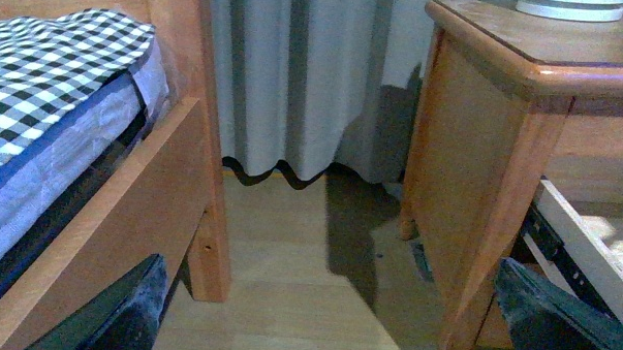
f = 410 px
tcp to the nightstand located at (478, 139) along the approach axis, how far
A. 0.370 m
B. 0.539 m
A
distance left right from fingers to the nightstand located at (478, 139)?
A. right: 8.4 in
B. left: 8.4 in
A
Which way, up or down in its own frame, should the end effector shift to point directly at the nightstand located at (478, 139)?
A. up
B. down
B
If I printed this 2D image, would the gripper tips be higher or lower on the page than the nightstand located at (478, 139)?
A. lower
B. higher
A
